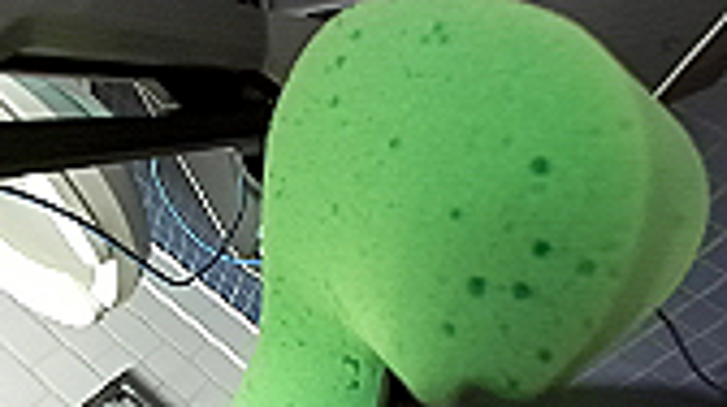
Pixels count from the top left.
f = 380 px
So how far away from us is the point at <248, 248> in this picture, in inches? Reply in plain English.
Seen from the camera, the point at <248, 248> lies at a depth of 19.5 in.
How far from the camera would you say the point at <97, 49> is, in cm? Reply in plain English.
From where the picture was taken, the point at <97, 49> is about 14.3 cm away.
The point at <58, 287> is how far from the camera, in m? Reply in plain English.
The point at <58, 287> has a depth from the camera of 0.614 m.
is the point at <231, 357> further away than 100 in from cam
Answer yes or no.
No
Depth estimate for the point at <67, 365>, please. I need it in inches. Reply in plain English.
The estimated depth of the point at <67, 365> from the camera is 35.6 in.
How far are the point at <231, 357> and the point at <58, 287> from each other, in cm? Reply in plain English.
The point at <231, 357> and the point at <58, 287> are 52.6 cm apart.
